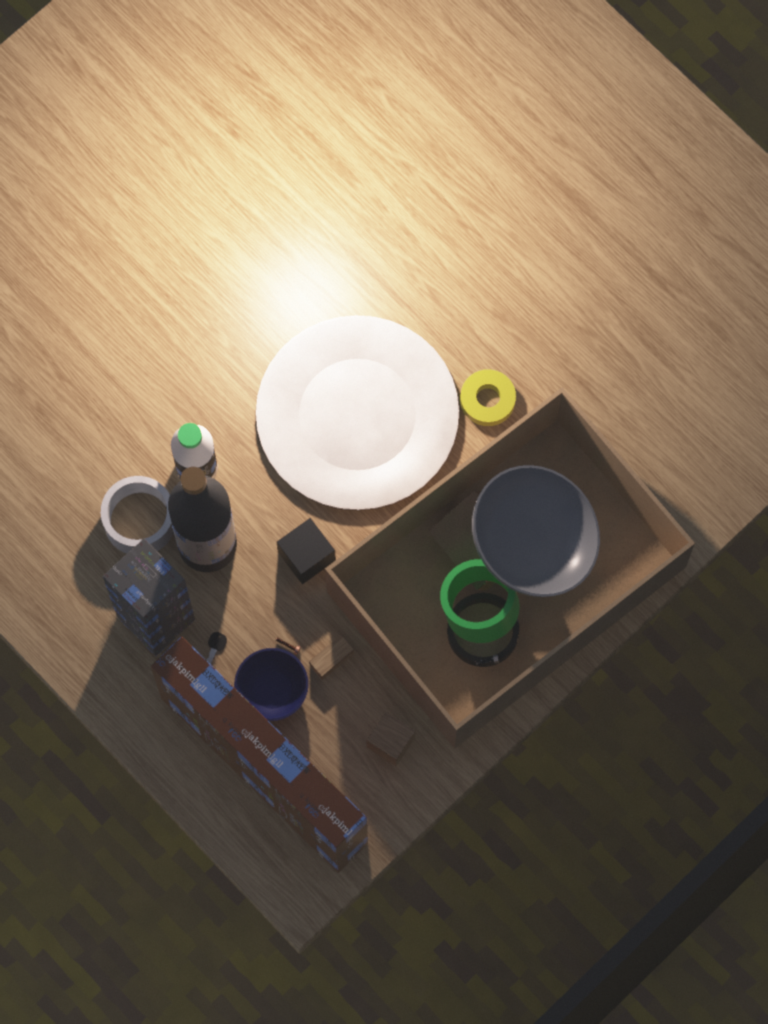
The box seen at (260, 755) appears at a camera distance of 3.73 m.
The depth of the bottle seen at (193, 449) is 3.90 m.
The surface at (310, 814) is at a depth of 3.71 m.
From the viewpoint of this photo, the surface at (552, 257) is 4.10 m away.
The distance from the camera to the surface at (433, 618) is 3.97 m.
